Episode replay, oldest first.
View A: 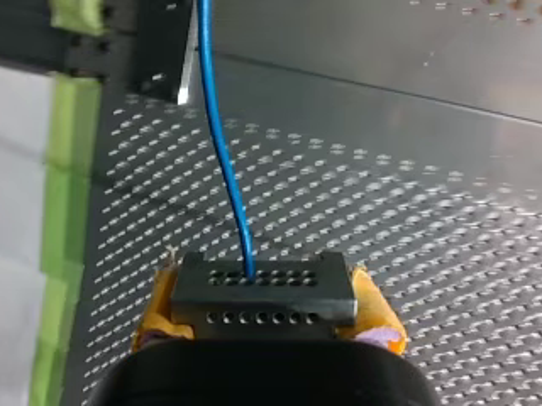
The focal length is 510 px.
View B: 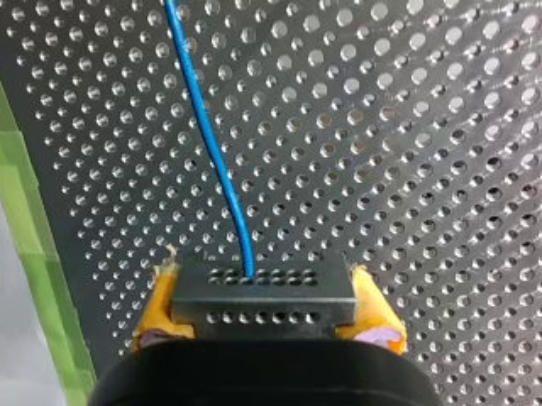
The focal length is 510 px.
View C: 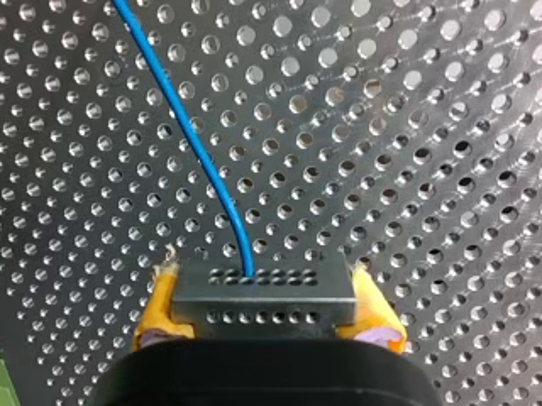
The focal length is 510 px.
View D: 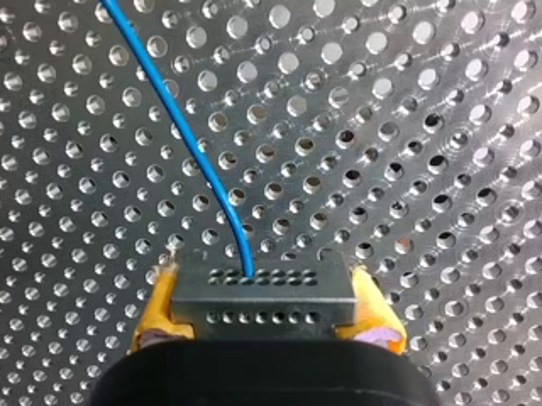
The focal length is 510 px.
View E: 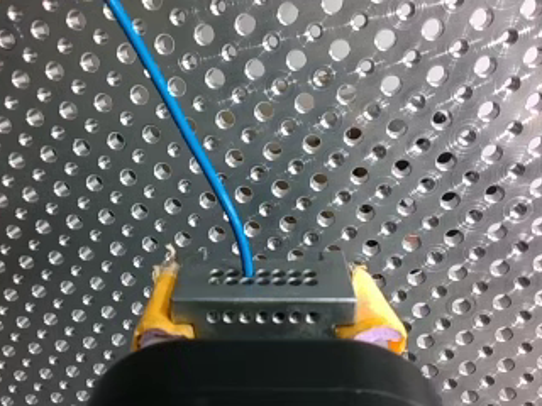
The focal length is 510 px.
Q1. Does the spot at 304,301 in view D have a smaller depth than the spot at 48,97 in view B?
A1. yes

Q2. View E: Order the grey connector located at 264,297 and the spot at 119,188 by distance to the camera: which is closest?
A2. the grey connector located at 264,297

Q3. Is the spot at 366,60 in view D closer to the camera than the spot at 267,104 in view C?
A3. yes

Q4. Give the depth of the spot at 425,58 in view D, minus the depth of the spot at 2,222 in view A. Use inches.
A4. -12.6 inches

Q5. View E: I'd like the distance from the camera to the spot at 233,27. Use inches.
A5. 9.3 inches

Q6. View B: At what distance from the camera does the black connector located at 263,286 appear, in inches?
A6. 4.6 inches

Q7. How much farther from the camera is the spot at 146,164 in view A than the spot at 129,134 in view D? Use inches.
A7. 9.1 inches

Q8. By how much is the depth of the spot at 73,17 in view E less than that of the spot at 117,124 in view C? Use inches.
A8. 2.4 inches

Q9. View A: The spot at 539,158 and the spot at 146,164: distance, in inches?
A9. 13.5 inches

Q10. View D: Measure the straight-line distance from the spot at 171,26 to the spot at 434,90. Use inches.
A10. 4.9 inches

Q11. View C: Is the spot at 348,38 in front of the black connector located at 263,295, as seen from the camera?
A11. no

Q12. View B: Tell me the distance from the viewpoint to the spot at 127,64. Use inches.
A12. 13.7 inches

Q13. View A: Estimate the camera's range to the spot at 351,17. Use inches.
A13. 16.5 inches

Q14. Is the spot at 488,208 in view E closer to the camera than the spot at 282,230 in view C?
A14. yes

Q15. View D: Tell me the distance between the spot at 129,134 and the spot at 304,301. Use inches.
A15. 7.1 inches

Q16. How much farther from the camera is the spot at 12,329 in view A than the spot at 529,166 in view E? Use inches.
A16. 13.6 inches

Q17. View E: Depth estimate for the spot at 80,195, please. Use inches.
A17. 11.0 inches

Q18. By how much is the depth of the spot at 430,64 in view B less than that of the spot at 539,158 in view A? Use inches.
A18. 4.2 inches

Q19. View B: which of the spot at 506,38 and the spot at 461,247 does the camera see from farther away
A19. the spot at 461,247

